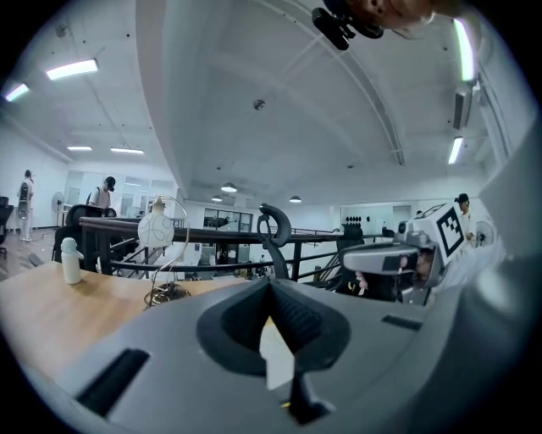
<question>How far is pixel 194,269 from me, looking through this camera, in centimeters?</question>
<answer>That's 67.2 cm.</answer>
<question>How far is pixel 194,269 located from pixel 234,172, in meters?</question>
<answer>They're about 4.834 m apart.</answer>
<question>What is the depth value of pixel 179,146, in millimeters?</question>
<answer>Its depth is about 2045 mm.</answer>
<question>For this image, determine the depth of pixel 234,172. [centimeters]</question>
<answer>Roughly 490.6 cm from the viewpoint.</answer>
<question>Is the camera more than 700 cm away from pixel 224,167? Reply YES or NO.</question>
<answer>NO</answer>
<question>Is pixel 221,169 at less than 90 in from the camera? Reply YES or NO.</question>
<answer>NO</answer>
